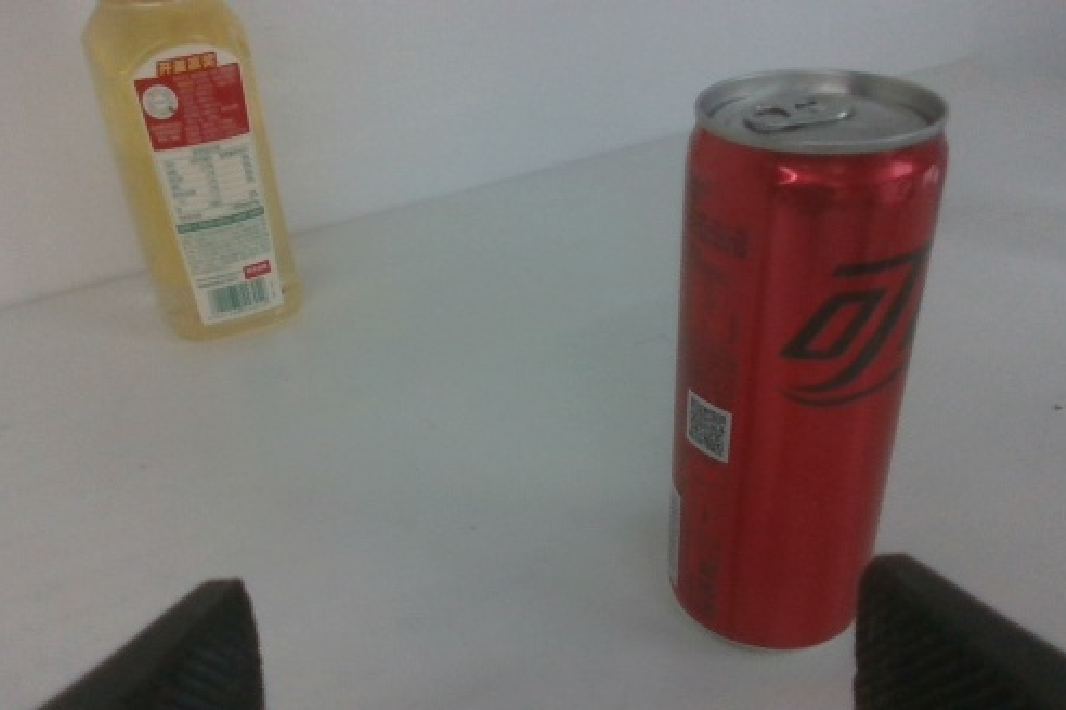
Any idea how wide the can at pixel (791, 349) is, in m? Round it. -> Just about 0.05 m.
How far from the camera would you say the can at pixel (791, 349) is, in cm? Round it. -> About 22 cm from the camera.
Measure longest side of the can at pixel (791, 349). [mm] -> It comes to about 150 mm.
